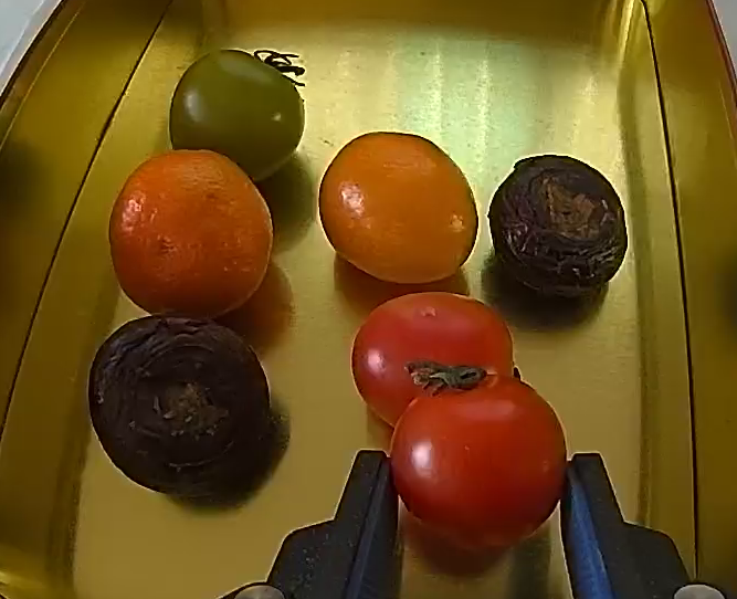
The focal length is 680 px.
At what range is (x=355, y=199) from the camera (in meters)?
0.154

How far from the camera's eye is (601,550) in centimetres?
8.4

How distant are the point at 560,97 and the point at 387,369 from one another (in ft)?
0.381

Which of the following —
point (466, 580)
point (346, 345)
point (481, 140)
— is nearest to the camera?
point (466, 580)

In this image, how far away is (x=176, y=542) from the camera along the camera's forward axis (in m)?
0.148

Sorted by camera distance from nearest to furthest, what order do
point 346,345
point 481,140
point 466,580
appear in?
point 466,580 < point 346,345 < point 481,140

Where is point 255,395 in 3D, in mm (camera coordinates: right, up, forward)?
(-24, -20, 143)

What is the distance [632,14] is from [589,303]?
122 millimetres

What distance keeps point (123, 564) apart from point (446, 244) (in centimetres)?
10.8

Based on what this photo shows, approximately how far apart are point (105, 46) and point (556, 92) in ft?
0.470

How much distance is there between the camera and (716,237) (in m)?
0.144

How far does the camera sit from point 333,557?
0.087 m

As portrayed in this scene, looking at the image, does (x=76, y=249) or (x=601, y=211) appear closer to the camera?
(x=601, y=211)

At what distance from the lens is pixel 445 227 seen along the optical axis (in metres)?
0.154

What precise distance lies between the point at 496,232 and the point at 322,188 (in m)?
0.043

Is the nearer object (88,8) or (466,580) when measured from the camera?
(466,580)

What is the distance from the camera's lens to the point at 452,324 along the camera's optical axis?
133 millimetres

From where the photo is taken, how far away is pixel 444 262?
15.7cm

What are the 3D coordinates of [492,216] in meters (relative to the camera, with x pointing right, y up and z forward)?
(0.029, 0.020, 0.160)

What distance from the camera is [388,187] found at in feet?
0.502

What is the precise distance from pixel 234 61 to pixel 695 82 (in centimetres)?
12.4

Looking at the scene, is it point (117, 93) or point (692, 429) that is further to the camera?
point (117, 93)

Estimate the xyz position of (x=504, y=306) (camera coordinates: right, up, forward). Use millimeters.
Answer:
(34, -2, 169)
